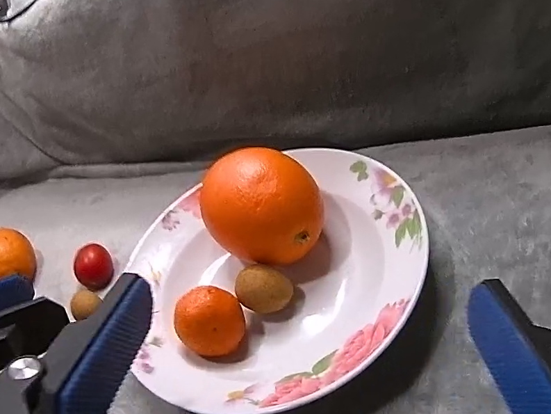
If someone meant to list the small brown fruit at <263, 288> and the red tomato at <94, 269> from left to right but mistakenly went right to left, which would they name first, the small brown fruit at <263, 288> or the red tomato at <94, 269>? The small brown fruit
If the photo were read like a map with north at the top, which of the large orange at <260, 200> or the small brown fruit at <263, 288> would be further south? The small brown fruit
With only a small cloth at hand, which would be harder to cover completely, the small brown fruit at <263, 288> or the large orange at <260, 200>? The large orange
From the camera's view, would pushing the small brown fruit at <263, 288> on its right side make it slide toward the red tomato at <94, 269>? Yes
